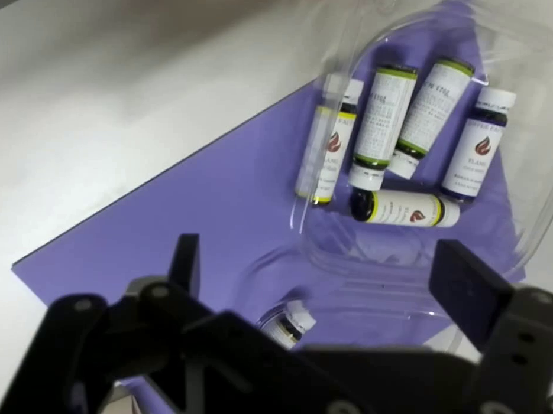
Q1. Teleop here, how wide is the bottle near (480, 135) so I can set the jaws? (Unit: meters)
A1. ~0.025 m.

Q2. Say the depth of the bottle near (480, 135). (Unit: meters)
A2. ~0.299 m.

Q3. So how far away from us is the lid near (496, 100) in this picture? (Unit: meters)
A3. ~0.294 m.

